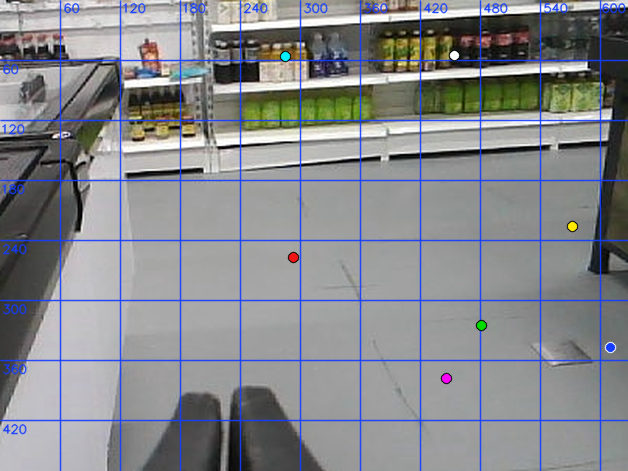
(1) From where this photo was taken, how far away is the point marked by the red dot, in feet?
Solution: 9.3 ft.
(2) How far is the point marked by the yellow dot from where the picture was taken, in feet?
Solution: 10.2 ft.
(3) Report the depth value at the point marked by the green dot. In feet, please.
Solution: 7.6 ft.
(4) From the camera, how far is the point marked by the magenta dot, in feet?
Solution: 6.6 ft.
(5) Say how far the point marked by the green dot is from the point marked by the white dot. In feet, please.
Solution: 7.5 ft.
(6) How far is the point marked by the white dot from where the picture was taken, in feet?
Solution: 13.9 ft.
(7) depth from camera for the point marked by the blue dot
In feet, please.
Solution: 7.2 ft.
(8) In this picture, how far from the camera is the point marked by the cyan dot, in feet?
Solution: 13.0 ft.
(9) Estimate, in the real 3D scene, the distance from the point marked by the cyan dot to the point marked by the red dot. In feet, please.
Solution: 4.9 ft.
